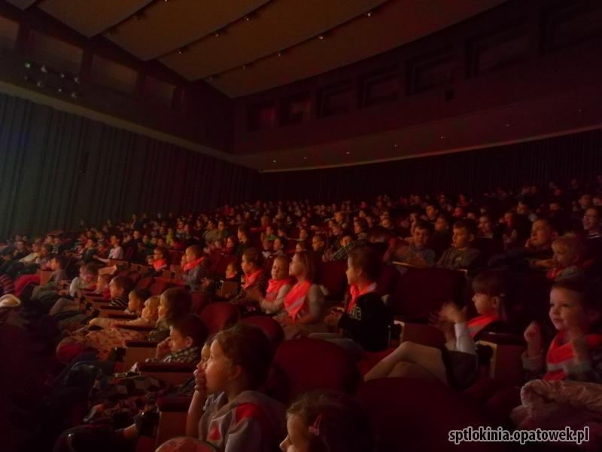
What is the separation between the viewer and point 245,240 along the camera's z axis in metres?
4.70

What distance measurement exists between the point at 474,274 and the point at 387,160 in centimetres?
674

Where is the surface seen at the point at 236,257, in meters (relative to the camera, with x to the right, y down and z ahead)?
(-0.57, 0.28, 4.00)

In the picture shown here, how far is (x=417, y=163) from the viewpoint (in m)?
8.55

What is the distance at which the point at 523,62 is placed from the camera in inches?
220

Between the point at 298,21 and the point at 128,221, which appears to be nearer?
the point at 298,21

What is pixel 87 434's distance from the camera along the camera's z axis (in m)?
1.27

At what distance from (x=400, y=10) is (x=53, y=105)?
19.7ft

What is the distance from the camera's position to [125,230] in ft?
26.9

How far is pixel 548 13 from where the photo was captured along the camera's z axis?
18.6 feet

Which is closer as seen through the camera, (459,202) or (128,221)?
(459,202)

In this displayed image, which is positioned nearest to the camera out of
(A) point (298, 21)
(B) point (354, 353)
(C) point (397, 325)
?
(B) point (354, 353)

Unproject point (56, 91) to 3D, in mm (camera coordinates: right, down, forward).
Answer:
(-3966, -2175, 7336)

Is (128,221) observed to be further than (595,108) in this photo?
Yes

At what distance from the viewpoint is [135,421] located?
4.37 feet

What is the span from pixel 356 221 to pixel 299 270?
2.17m

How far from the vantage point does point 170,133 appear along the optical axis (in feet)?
29.4

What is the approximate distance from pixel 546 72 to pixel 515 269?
3819 millimetres

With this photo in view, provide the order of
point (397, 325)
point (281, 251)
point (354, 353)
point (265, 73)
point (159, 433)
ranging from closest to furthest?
point (159, 433)
point (354, 353)
point (397, 325)
point (281, 251)
point (265, 73)

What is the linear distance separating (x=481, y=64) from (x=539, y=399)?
20.9 ft

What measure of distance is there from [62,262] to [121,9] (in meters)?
4.26

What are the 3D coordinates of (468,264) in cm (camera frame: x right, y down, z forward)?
(98, 23, 266)

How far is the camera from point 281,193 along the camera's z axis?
11.0 metres
